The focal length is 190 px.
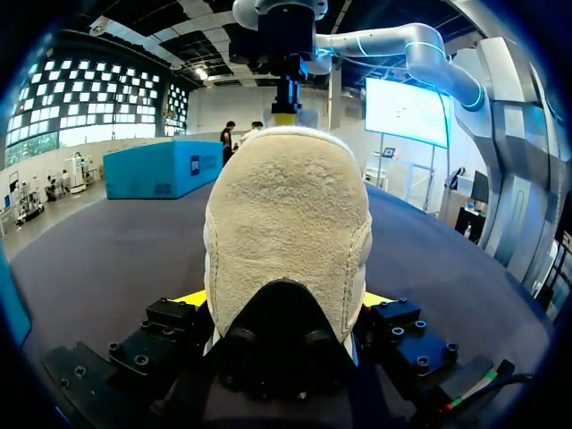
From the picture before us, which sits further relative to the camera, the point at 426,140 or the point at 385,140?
the point at 385,140

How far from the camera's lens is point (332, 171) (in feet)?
0.231

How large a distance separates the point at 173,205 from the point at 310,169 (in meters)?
0.379

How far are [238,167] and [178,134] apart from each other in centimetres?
749.8

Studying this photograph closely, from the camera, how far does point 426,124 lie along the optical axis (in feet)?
4.478

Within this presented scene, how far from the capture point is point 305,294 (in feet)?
0.220

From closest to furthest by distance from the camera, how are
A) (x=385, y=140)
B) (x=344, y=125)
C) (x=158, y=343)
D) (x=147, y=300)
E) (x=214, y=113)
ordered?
(x=158, y=343) < (x=147, y=300) < (x=385, y=140) < (x=344, y=125) < (x=214, y=113)

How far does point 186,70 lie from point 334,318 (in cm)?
708.2

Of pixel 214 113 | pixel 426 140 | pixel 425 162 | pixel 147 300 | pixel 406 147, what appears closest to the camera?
pixel 147 300

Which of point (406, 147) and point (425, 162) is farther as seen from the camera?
point (406, 147)

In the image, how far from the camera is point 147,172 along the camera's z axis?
1.218 ft

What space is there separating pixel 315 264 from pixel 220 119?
7.252 metres

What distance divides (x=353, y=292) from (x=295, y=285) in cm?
2.8

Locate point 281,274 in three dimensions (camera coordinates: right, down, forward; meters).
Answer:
(-0.001, 0.022, 0.071)

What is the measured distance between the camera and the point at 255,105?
5754 millimetres

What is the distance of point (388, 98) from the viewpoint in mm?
1471

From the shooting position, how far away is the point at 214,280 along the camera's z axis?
0.074 metres

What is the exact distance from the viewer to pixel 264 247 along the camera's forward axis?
0.072m

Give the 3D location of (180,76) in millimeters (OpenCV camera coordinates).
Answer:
(-3579, -4929, 4390)

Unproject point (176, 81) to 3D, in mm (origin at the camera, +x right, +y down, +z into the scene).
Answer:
(-3858, -4901, 4580)

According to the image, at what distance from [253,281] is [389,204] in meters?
0.491

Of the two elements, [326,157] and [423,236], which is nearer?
[326,157]

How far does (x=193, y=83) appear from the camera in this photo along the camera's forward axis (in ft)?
16.835
